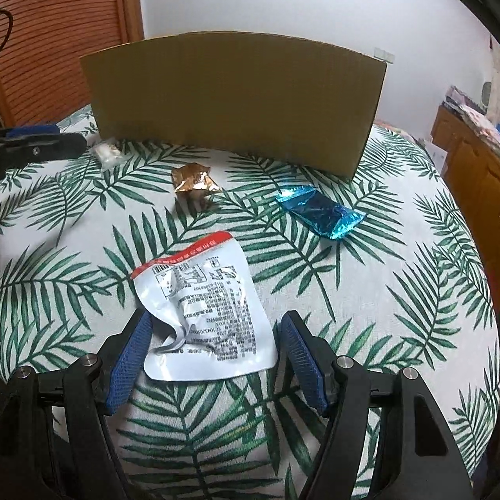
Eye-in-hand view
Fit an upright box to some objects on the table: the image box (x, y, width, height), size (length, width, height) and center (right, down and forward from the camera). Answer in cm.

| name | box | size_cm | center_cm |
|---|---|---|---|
| white plastic pouch | [132, 231, 145, 150] | [8.0, 6.4, 2.3] | [-2.7, 2.8, 11.8] |

